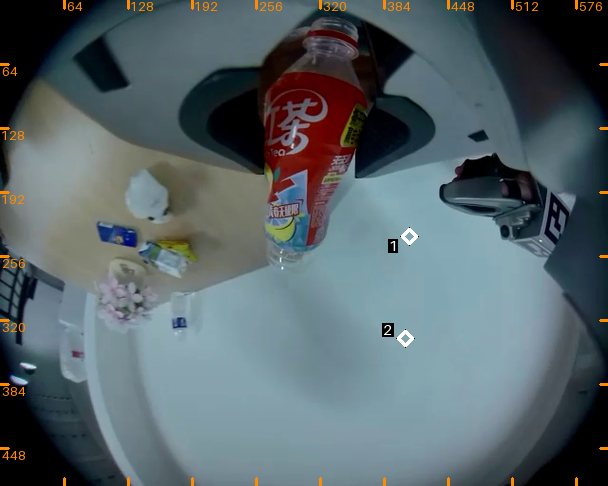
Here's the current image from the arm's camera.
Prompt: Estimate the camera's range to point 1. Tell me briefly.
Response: I'd estimate 55.5 cm.

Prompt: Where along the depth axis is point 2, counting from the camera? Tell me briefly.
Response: It's about 38.7 cm away.

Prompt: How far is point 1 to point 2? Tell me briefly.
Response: Estimated: 42.0 cm.

